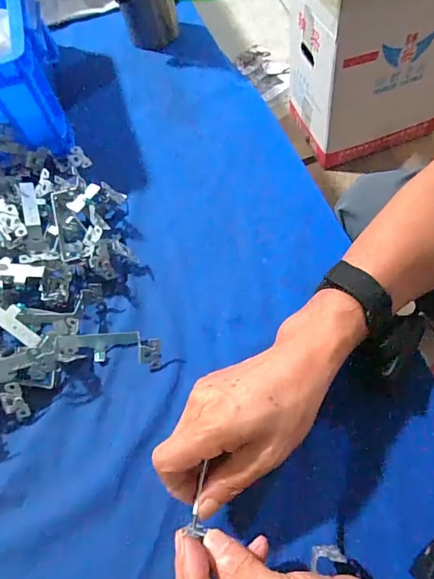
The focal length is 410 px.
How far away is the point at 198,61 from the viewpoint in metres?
0.58

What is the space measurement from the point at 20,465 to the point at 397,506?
1.008ft

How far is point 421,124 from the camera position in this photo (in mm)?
1202

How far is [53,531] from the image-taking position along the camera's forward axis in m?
0.33

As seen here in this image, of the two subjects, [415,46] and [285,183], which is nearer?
[285,183]

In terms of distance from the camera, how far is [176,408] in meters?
0.36

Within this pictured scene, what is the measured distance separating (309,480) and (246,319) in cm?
14.6

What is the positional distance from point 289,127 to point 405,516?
129.8cm

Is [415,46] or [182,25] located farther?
[415,46]

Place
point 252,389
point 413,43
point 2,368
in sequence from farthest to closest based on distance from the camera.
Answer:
point 413,43
point 2,368
point 252,389

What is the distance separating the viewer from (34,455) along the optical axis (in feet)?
1.18

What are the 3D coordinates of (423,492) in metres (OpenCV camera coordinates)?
(0.164, 0.161, 0.310)

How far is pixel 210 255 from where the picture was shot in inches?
16.83

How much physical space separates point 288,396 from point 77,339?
20.8 centimetres

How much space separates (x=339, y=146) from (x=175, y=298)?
39.26 inches

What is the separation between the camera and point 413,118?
3.853ft

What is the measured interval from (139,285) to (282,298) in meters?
0.14

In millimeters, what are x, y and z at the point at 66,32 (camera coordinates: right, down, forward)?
(-228, -394, 653)

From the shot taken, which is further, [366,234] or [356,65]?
[356,65]

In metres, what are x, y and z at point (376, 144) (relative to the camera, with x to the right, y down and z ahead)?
(0.495, -0.446, 1.223)

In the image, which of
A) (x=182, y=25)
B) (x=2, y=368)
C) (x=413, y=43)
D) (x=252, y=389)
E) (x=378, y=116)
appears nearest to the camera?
(x=252, y=389)

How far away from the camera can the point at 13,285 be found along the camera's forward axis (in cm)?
40.4

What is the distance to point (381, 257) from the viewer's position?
1.008ft
